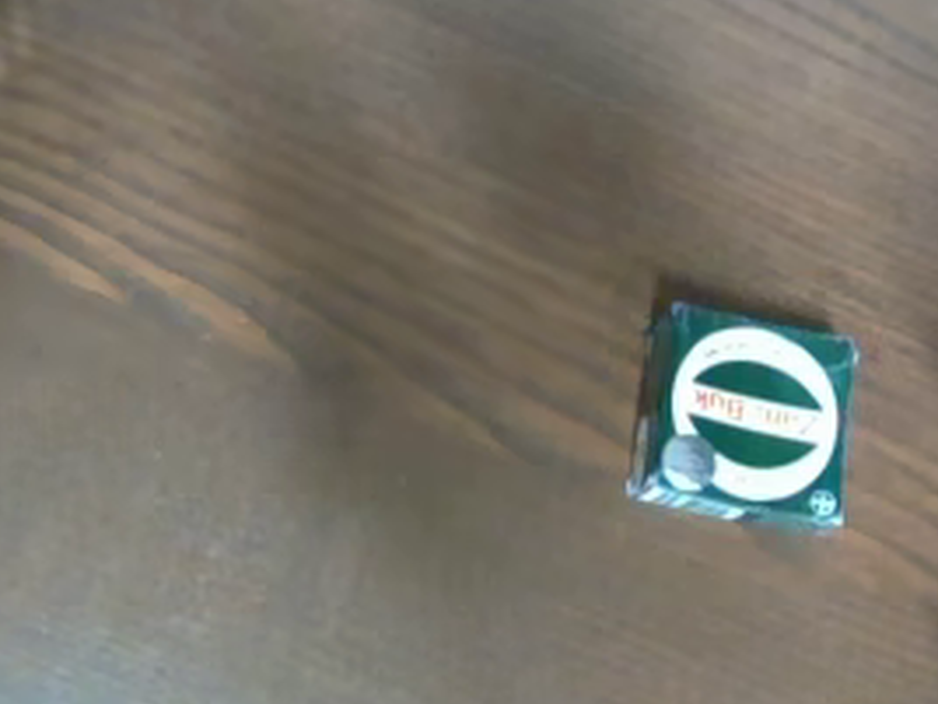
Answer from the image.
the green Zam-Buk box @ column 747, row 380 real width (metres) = 0.065
